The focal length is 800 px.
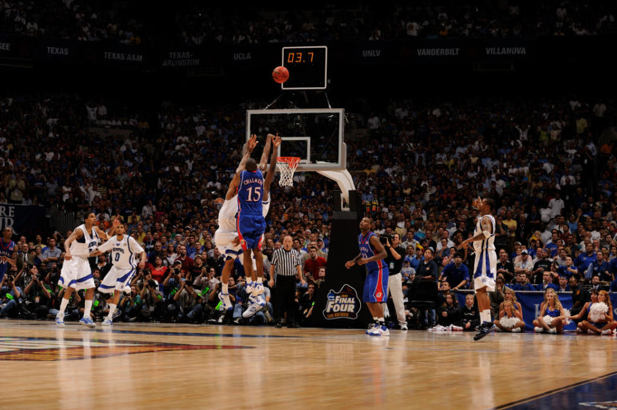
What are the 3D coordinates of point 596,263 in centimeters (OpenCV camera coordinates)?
(586, 118, 1623)

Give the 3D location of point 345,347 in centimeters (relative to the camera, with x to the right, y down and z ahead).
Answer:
(47, 183, 1028)

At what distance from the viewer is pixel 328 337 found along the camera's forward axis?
41.6 ft

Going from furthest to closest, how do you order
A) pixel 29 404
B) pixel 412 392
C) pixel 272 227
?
1. pixel 272 227
2. pixel 412 392
3. pixel 29 404

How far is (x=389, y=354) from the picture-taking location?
9117 millimetres

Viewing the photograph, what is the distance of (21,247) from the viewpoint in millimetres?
20109

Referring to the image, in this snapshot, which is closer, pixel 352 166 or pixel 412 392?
pixel 412 392

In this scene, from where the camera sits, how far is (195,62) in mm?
28953

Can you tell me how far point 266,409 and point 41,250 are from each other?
16809 millimetres

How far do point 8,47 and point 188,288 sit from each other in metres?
14.2

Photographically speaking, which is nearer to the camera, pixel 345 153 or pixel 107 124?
pixel 345 153

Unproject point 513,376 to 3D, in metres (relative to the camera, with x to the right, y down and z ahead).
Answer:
(1.77, 1.48, 6.89)

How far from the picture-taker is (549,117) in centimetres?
2589

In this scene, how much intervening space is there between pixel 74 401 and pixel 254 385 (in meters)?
1.46

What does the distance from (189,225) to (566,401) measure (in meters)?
17.3

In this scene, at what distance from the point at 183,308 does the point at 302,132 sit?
5085 mm

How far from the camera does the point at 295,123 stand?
16.0 meters

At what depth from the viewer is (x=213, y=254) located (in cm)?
1931

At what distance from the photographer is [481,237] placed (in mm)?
12156

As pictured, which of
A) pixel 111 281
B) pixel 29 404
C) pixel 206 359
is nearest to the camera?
pixel 29 404

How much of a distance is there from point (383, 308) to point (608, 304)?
4.43 meters

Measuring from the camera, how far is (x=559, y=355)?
9281 millimetres

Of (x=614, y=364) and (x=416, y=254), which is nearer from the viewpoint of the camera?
(x=614, y=364)
